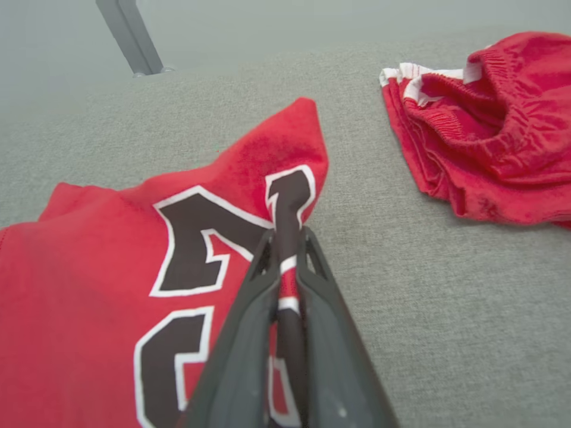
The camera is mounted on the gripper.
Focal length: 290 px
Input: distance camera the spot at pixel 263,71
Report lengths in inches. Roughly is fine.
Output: 12 inches.
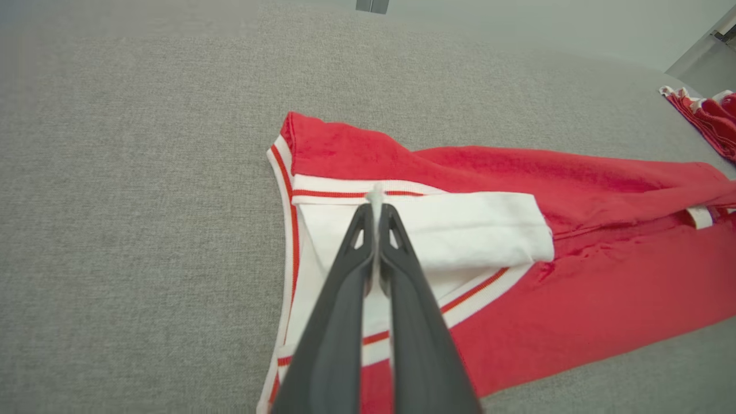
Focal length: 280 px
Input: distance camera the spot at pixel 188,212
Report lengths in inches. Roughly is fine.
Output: 6 inches.
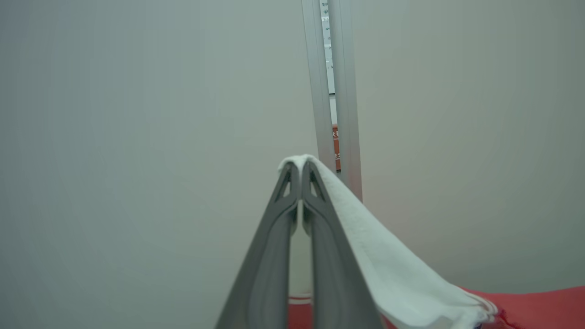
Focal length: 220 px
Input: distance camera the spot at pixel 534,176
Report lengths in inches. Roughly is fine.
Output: 18 inches.
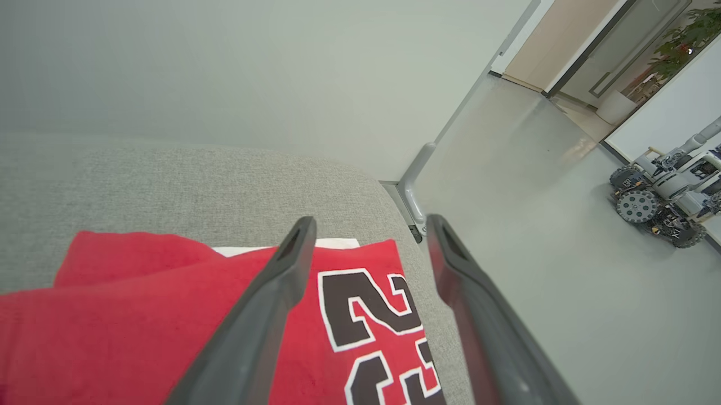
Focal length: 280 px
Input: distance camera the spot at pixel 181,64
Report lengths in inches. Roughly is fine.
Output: 18 inches.
